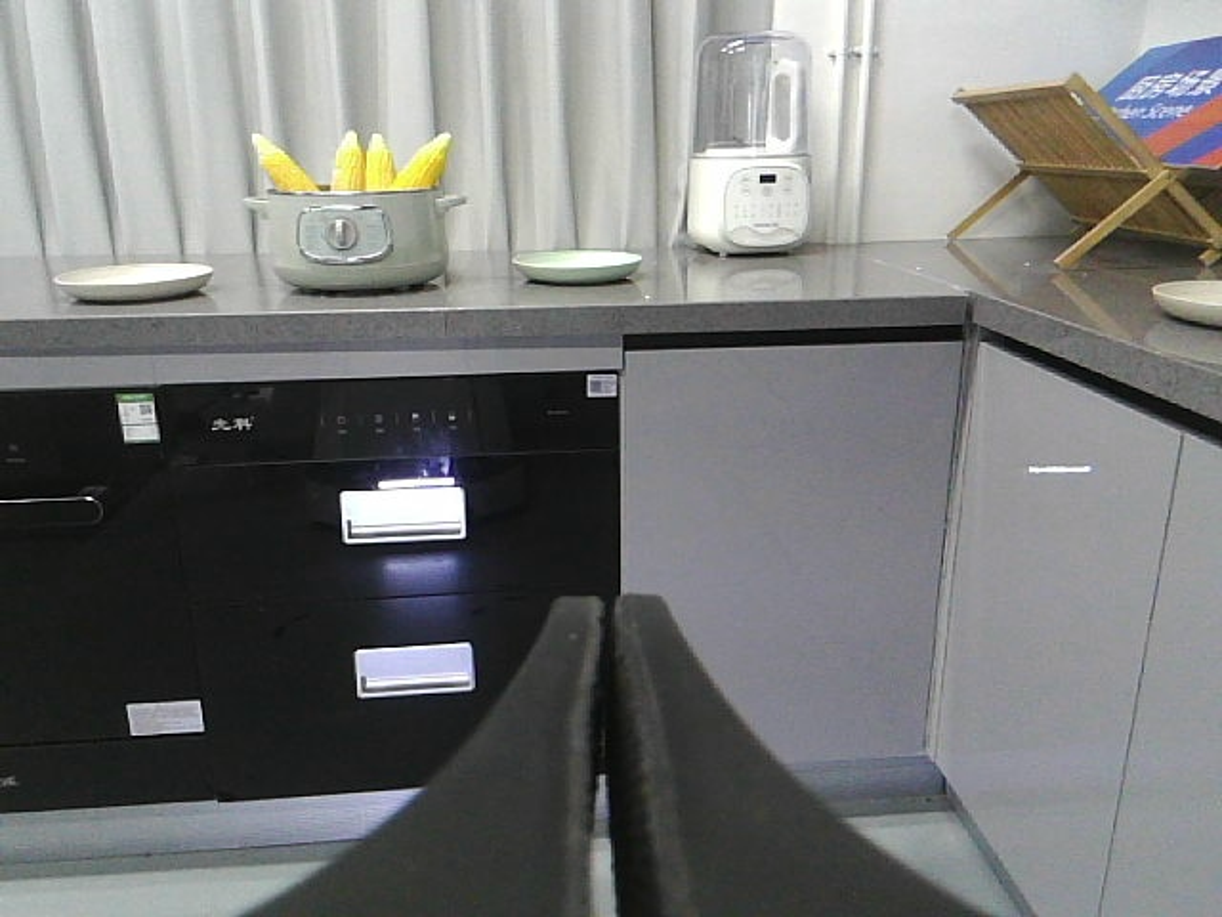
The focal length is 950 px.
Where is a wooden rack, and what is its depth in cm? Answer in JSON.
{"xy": [1081, 165], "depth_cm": 151.2}
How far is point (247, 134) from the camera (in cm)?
169.6
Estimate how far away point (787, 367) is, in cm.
124.0
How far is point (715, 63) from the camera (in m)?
1.636
